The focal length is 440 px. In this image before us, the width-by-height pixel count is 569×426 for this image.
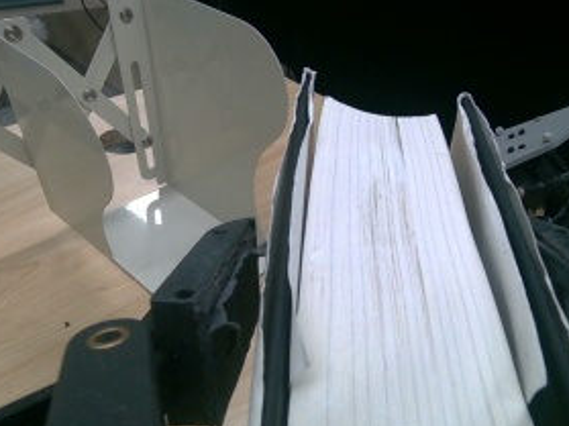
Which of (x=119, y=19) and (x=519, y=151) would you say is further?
(x=119, y=19)

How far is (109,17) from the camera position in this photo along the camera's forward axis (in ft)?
1.026

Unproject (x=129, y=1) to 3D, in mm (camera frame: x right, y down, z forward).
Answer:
(-102, -141, 312)

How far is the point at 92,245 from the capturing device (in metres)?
0.353

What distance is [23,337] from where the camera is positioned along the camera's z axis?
0.292 meters

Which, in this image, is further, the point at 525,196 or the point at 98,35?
the point at 98,35

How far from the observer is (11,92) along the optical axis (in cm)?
28.6

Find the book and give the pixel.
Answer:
(396,286)

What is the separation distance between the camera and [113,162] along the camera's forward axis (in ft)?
1.412

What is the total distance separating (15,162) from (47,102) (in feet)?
0.640

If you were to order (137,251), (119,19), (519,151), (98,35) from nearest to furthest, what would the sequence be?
(519,151) → (119,19) → (137,251) → (98,35)

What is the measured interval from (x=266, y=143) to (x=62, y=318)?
17.5 cm

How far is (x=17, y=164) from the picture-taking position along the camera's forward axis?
0.420 meters

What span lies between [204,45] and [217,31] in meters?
0.018

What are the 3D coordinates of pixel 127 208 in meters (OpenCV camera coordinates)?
(-0.128, -0.003, 0.385)

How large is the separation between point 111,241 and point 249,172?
0.402 feet

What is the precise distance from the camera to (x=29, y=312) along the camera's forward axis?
1.003 feet

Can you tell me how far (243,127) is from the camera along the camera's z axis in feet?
1.014
